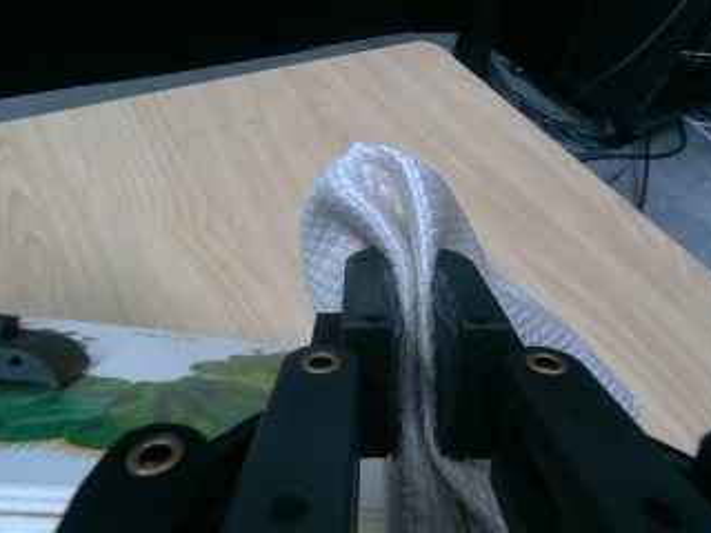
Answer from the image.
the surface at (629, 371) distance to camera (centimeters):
33.2
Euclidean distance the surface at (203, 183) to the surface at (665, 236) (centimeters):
40.3
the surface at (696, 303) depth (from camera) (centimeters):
37.6
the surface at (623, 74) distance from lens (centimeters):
132.1
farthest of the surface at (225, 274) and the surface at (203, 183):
surface at (203, 183)
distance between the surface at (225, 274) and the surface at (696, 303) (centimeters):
36.4
